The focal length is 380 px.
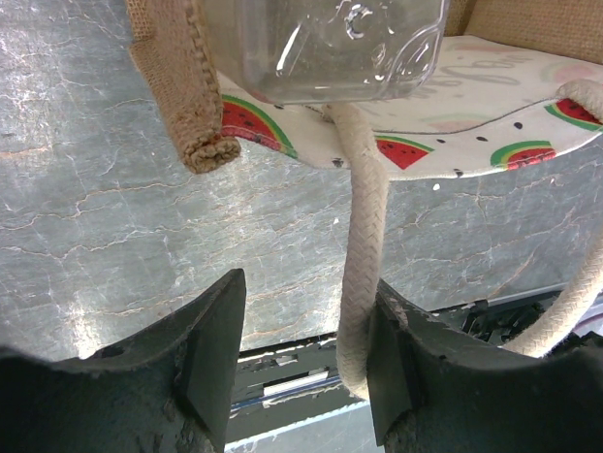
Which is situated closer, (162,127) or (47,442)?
(47,442)

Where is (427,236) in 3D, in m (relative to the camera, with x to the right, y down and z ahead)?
(0.118, 0.009, 0.353)

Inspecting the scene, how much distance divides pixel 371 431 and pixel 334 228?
0.33 metres

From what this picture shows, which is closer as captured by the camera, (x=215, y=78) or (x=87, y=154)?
(x=215, y=78)

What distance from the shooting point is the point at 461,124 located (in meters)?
0.15

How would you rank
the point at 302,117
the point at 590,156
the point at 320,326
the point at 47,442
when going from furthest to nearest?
the point at 590,156 → the point at 320,326 → the point at 302,117 → the point at 47,442

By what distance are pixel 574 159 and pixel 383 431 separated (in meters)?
0.41

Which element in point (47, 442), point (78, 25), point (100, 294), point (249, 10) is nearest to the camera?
point (47, 442)

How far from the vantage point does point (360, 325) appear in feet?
0.35

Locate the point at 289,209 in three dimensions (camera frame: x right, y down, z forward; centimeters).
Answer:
(-0.9, -1.3, 27.9)

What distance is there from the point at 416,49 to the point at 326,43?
21 millimetres

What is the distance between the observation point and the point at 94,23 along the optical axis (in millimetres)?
183

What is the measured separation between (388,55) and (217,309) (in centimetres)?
7.4

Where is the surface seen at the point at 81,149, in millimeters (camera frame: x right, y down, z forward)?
(-121, -42, 208)

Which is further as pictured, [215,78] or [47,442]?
[215,78]

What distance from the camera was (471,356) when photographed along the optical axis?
0.07 meters

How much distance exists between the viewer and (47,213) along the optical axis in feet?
0.71

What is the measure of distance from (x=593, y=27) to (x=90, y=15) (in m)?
0.24

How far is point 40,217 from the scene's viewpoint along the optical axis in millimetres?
216

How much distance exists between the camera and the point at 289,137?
9.5 cm

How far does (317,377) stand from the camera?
391 millimetres

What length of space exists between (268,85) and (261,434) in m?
0.41

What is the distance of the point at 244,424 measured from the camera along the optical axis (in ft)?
1.24
